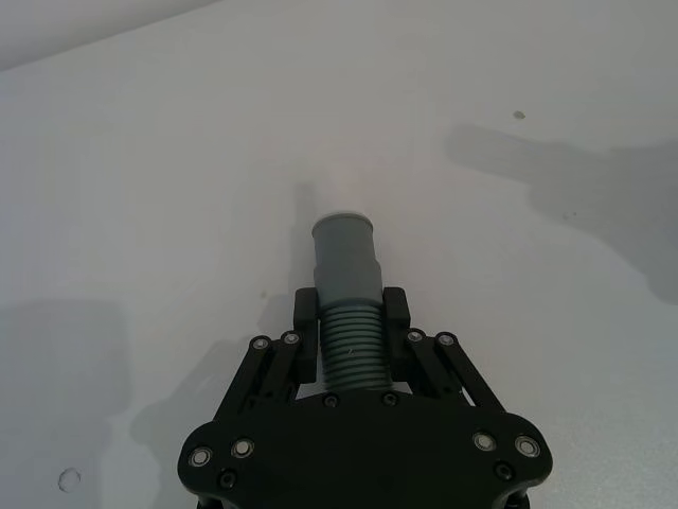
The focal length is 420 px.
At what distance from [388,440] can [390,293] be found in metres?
0.063

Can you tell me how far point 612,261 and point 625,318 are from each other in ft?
0.088

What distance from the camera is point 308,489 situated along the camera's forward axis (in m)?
0.089

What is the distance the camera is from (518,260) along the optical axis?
0.181m

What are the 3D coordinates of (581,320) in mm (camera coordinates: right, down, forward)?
(100, 27, 171)

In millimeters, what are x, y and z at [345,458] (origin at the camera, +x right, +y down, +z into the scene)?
(2, 46, 95)

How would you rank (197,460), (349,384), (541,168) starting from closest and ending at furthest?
1. (197,460)
2. (349,384)
3. (541,168)

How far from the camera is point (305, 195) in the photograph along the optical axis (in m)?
0.213

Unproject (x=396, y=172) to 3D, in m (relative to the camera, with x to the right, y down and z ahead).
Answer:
(0.028, -0.040, 0.201)

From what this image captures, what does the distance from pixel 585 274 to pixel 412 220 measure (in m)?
0.079

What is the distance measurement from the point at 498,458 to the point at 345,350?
61 mm

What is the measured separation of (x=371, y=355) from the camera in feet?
0.465

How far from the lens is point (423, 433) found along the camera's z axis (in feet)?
0.325

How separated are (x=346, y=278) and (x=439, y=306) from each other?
4.4 cm

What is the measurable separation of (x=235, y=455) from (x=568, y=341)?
0.136m

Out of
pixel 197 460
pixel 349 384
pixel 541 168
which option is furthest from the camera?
pixel 541 168

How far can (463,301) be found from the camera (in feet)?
0.561

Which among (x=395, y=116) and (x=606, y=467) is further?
(x=395, y=116)

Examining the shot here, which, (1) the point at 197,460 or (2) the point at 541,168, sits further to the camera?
(2) the point at 541,168

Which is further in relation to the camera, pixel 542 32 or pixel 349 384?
pixel 542 32

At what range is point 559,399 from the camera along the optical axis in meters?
0.155

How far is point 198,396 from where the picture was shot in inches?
6.84

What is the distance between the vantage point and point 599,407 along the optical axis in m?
0.155
